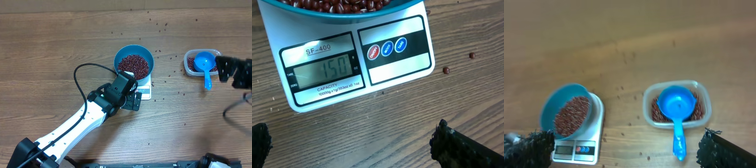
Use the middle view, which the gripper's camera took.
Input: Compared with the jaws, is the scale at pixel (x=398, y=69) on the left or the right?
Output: Right
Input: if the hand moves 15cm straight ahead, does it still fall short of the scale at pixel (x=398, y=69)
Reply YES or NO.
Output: NO
